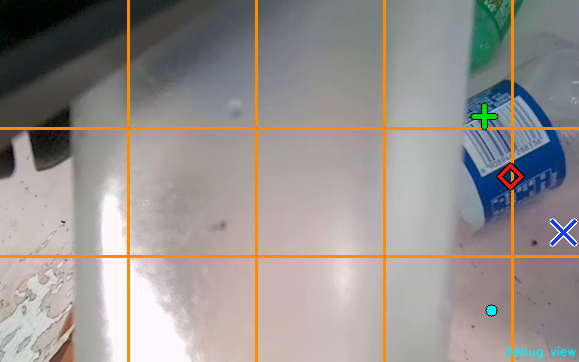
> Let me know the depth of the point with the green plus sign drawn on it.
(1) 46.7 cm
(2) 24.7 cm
(2)
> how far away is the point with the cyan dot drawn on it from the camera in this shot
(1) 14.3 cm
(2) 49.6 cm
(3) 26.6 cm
(3)
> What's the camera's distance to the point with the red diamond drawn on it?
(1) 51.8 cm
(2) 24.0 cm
(2)
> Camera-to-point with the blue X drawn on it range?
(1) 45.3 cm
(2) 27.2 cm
(2)
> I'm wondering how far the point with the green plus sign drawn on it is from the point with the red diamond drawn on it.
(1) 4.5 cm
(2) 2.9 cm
(2)
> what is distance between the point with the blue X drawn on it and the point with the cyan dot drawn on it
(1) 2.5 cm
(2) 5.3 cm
(2)
